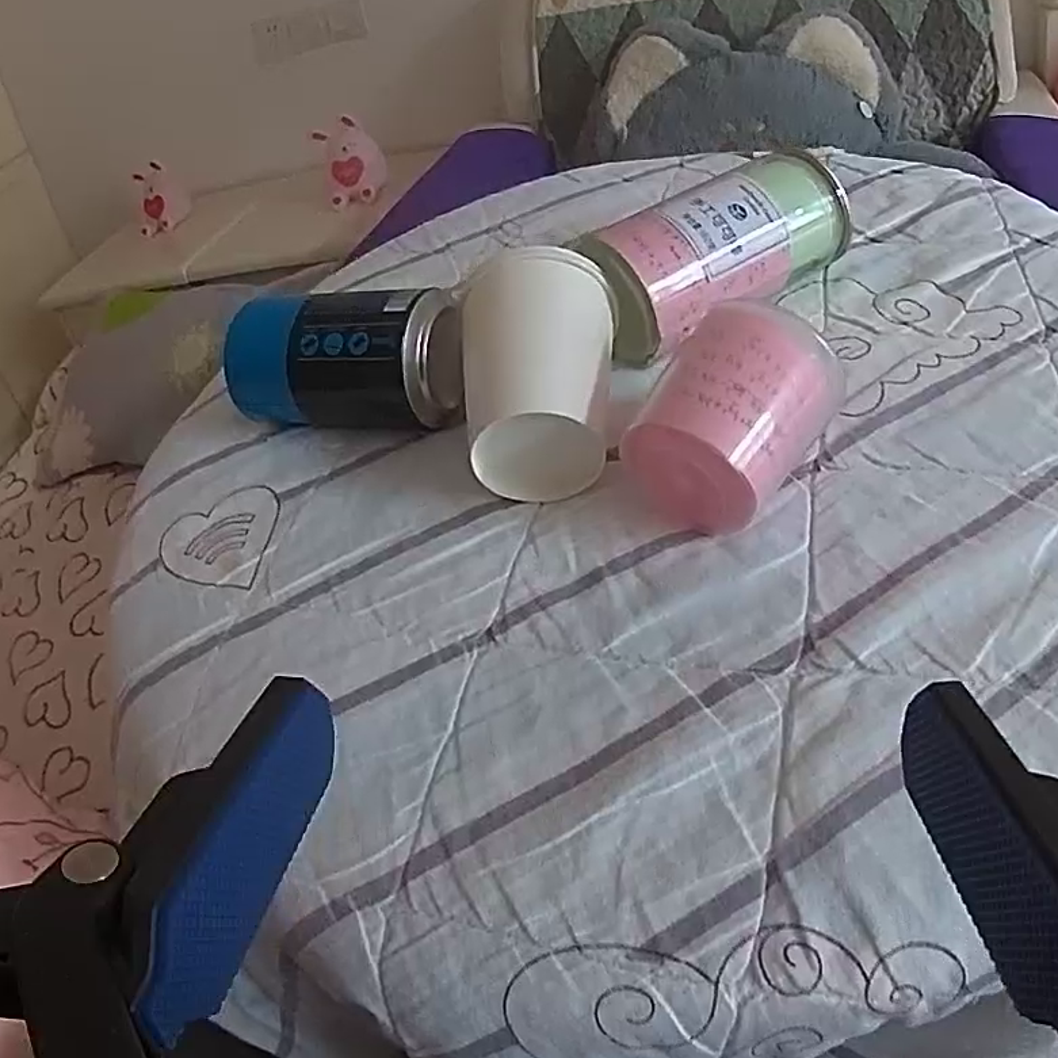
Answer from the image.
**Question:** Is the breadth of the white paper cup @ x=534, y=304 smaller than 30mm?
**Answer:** no

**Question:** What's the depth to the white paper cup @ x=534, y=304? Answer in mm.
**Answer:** 331

